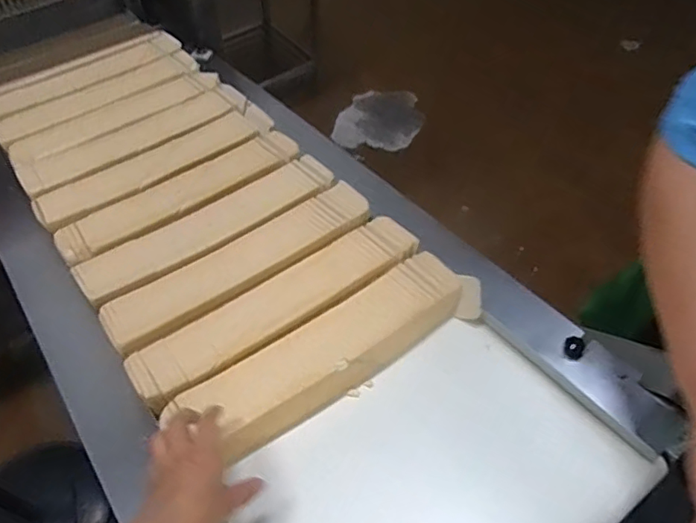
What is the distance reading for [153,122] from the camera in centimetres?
101.6

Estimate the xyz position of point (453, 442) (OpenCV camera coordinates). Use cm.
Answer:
(12.0, 20.5, 62.4)

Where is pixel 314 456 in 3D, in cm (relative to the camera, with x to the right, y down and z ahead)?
(-3.8, 21.8, 61.3)

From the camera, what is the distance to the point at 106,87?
43.27 inches

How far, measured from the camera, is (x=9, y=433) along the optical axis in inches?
68.69

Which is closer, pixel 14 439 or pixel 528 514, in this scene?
pixel 528 514

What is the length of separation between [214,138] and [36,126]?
0.35 meters

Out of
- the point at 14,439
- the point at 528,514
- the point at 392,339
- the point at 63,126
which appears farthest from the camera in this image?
the point at 14,439

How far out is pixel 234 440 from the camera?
23.13 inches

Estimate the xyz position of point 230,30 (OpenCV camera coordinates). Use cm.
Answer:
(-51.3, -100.9, 251.0)

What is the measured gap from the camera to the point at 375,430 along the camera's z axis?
0.63 m

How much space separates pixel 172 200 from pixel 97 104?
1.184 feet

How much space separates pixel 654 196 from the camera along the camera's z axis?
20.18 inches

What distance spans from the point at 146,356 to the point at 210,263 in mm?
158

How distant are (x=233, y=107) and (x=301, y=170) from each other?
23.1 cm

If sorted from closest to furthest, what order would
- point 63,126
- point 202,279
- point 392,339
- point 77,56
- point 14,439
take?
point 392,339
point 202,279
point 63,126
point 77,56
point 14,439

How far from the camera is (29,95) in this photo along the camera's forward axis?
1.08 metres

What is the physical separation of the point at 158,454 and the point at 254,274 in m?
0.30

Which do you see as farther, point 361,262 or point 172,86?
point 172,86

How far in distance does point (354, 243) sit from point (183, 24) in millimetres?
1003

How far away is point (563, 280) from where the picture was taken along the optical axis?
1934mm

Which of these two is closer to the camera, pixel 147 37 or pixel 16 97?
pixel 16 97

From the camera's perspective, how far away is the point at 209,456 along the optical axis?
19.23 inches
